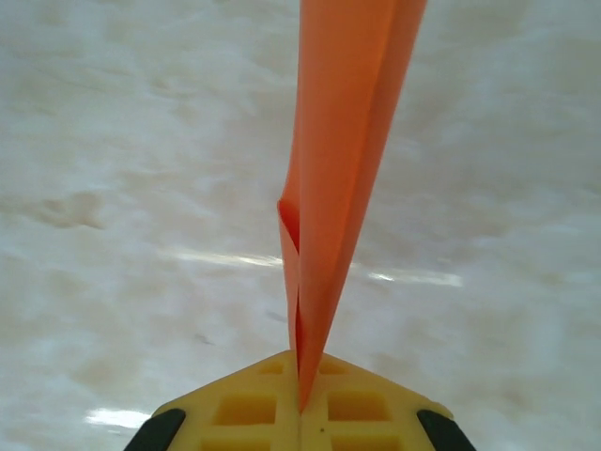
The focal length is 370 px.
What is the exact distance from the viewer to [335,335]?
254mm

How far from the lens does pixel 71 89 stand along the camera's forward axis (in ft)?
0.852

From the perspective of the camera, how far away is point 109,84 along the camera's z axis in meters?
0.261

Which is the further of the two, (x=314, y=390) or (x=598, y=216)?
(x=598, y=216)

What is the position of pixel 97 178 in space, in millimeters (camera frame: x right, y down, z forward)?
(-143, -35, 257)

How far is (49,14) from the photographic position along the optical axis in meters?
0.262

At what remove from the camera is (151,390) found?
25.0cm

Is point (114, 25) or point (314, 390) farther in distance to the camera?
point (114, 25)

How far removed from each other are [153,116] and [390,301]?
8.32 inches

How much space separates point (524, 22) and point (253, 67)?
203 millimetres

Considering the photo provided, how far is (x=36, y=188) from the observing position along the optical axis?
0.837 ft

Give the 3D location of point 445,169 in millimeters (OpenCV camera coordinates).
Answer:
(103, -43, 263)

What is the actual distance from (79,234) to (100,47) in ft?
0.441

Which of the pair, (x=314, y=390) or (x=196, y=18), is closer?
(x=314, y=390)

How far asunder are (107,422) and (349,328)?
17.6 centimetres

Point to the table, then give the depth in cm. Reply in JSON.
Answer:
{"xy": [113, 141], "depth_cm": 25.8}

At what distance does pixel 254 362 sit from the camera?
0.828 feet

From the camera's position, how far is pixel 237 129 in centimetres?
26.1
